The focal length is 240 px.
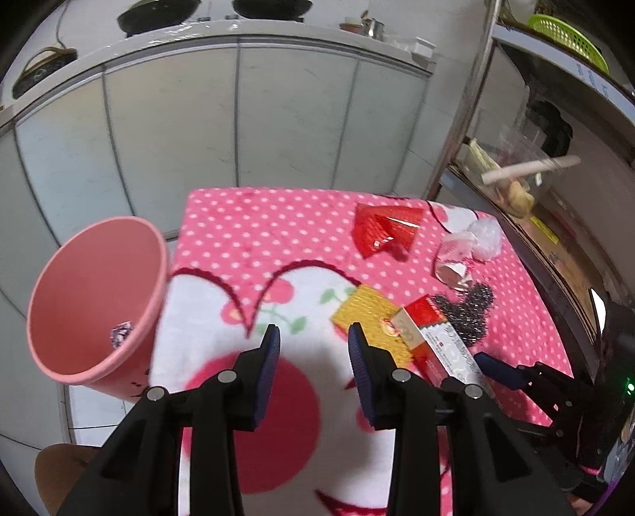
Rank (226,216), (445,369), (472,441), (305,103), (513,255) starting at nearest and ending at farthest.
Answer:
(472,441) → (445,369) → (226,216) → (513,255) → (305,103)

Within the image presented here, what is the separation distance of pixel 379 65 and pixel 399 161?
50.0 centimetres

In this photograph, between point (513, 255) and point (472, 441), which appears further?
point (513, 255)

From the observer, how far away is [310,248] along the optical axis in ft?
0.857

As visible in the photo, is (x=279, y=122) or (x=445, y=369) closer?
(x=445, y=369)

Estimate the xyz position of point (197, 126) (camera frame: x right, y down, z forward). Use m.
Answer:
(-0.350, -0.422, 0.572)

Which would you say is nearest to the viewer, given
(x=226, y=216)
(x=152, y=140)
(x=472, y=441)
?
(x=472, y=441)

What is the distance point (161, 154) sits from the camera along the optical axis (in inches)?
22.76

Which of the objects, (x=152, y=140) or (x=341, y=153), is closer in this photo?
(x=152, y=140)

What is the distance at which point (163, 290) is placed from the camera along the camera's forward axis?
191 mm

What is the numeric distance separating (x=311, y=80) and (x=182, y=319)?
773 mm

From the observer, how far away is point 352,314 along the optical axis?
200 millimetres

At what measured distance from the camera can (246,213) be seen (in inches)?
10.80

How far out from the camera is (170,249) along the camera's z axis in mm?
804

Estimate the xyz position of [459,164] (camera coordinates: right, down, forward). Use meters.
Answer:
(0.319, -0.233, 0.439)

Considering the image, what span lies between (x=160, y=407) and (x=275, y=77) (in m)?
0.794

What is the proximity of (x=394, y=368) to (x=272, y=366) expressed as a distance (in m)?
0.051

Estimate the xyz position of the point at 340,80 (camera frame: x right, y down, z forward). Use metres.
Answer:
(0.084, -0.628, 0.635)

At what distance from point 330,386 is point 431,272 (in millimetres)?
182

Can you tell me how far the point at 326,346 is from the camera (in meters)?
0.194

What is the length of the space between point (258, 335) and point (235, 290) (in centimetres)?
4.9

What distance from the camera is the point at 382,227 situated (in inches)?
9.73

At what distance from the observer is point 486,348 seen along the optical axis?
21.0 centimetres
